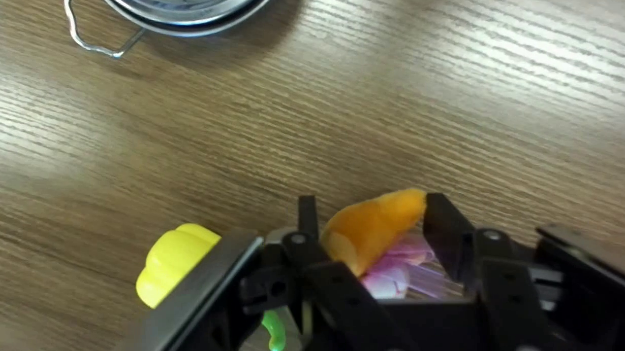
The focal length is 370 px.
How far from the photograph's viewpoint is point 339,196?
20.2 centimetres

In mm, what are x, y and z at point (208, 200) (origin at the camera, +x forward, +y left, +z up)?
(210, 58, -14)

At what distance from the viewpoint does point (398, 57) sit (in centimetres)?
19.0

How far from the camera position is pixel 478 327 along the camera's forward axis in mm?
86

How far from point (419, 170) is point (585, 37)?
101mm

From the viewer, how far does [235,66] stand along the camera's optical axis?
19.9cm

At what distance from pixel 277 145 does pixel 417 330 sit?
0.441 feet

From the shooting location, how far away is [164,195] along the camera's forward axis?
0.694 feet

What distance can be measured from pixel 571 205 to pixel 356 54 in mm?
135

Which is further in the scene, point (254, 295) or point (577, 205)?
point (577, 205)

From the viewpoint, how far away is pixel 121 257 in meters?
0.219

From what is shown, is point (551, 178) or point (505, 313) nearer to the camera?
point (505, 313)

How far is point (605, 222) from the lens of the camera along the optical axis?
19.1 centimetres

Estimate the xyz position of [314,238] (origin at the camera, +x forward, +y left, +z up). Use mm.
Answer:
(121, -1, -21)

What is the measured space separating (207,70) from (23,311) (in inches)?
7.43

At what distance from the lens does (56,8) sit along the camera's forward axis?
0.671ft

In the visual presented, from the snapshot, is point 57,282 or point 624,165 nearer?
point 624,165

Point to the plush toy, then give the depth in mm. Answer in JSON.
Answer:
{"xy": [376, 224], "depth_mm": 154}
